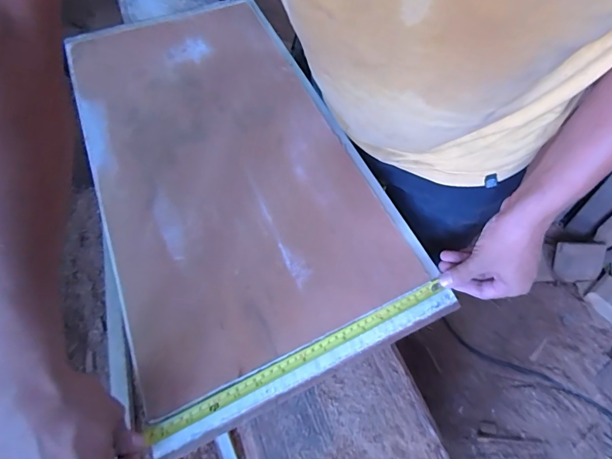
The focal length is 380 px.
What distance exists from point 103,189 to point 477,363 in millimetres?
1052

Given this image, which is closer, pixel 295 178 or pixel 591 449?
pixel 295 178

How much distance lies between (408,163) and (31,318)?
40.6 cm

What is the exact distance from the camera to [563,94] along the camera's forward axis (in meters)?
0.31

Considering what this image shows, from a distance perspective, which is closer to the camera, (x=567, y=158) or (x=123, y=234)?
(x=567, y=158)

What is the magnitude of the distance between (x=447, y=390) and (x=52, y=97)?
1.11 m

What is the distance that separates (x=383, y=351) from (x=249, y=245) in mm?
215

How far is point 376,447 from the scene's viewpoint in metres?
0.42

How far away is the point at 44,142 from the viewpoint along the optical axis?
28.4 cm

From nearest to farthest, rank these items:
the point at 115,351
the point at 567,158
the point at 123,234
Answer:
1. the point at 567,158
2. the point at 123,234
3. the point at 115,351

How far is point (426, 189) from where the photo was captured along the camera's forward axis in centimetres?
52.9

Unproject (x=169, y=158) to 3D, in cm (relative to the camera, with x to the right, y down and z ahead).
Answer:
(-20.0, -10.8, 58.6)

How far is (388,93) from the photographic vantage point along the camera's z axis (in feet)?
0.97

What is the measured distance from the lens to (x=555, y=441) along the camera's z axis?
95.1 centimetres

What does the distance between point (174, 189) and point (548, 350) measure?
43.79 inches

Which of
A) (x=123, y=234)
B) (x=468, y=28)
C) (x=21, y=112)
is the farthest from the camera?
(x=123, y=234)

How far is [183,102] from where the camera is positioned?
63.2cm

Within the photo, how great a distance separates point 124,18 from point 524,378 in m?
1.33

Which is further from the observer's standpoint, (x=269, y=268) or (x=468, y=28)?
(x=269, y=268)

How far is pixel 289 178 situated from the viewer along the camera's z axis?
55.9 cm

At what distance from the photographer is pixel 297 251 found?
503 millimetres

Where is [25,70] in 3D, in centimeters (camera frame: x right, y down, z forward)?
(-18.1, -10.4, 26.2)

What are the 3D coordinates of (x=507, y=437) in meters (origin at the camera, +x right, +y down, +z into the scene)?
(0.529, 0.541, 0.979)
